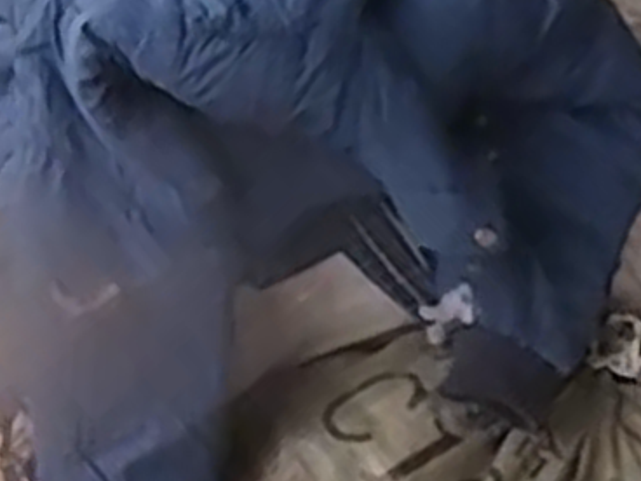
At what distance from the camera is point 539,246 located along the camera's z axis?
3.272ft

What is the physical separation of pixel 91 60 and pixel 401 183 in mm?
224

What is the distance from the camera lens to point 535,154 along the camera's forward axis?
3.264ft

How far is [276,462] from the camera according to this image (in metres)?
0.977

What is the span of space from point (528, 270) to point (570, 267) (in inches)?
1.87

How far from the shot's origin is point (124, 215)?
0.930m

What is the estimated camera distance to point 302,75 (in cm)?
86.3

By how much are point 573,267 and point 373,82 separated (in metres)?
0.250

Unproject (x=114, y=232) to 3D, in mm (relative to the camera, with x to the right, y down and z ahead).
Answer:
(-149, -6, 934)

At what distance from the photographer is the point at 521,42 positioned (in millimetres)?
980

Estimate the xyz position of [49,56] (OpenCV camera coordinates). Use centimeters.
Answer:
(-19.8, -13.5, 94.2)

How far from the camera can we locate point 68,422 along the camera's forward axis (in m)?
0.918

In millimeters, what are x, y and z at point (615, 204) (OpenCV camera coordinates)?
(226, -28, 1039)

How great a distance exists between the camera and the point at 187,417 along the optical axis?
2.927 feet

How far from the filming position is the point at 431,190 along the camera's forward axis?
2.927 feet
